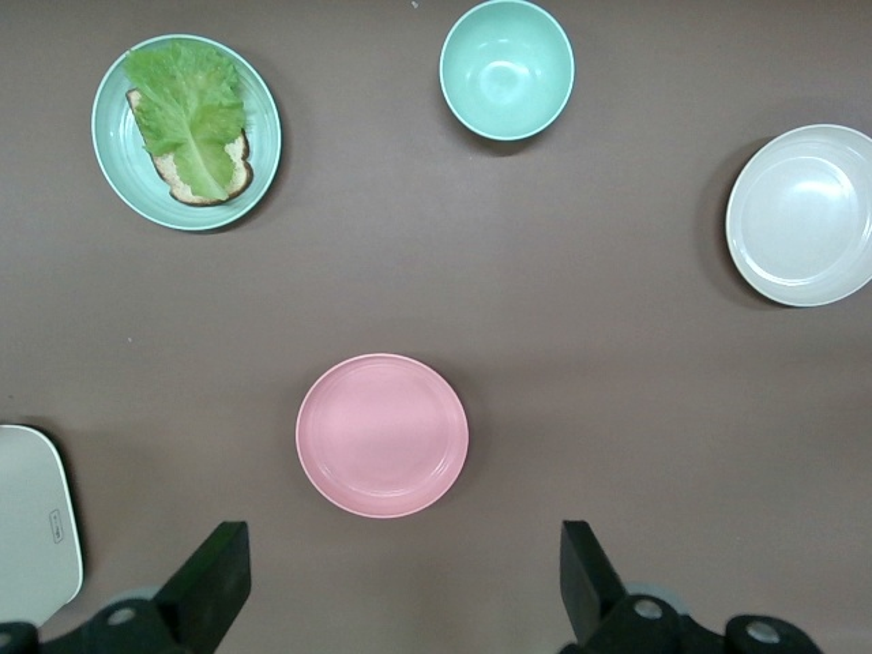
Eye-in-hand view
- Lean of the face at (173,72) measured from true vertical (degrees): 86
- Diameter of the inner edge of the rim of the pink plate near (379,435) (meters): 0.182
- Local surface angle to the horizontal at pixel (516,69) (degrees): 9
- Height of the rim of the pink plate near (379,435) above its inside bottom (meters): 0.018
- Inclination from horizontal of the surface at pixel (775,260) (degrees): 1
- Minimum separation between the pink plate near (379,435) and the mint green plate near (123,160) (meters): 0.195
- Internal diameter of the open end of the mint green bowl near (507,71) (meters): 0.130
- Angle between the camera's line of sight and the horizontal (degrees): 82
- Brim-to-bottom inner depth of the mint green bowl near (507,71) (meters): 0.027
